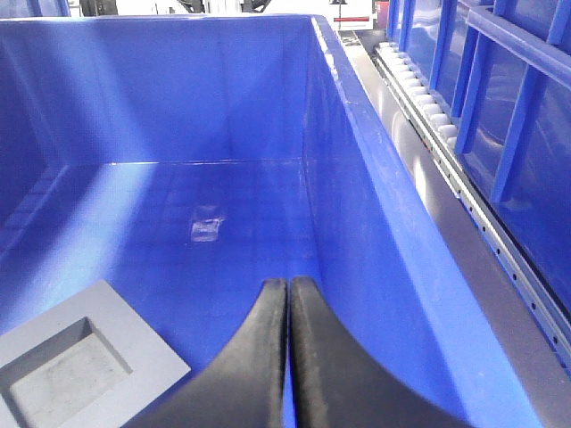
Prompt: If I'm looking through this camera, how far away is the surface at [463, 212]?
Response: It's roughly 417 millimetres from the lens.

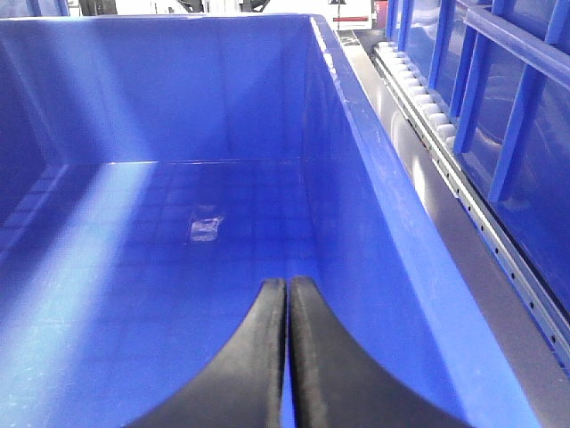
Prompt: If I'm looking through this camera, how far away is the surface at [372, 325]?
Response: It's roughly 206 millimetres from the lens.

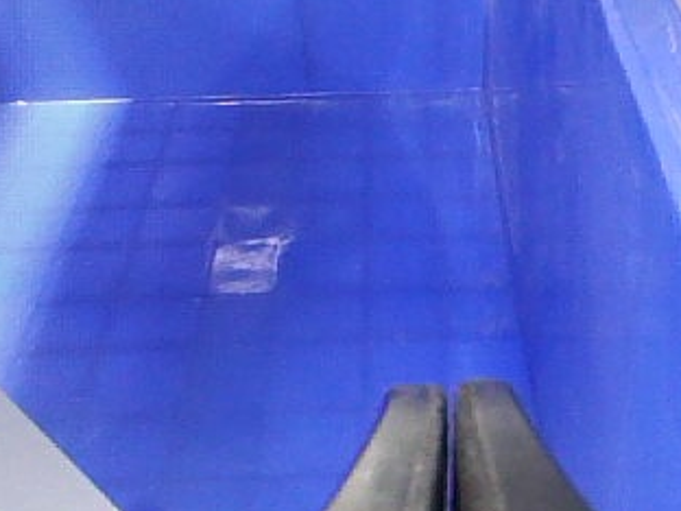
Prompt: If I'm looking through this camera, how far away is the surface at [658, 88]?
Response: It's roughly 214 millimetres from the lens.

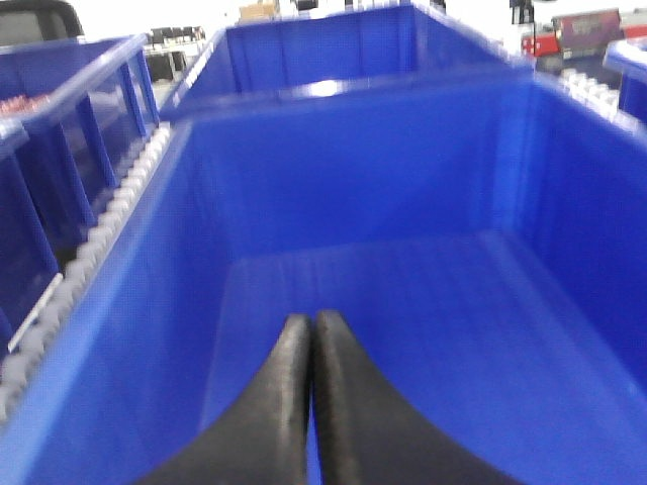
Prompt: If I'm looking through this camera, how far away is the surface at [631, 365]?
Response: It's roughly 348 millimetres from the lens.

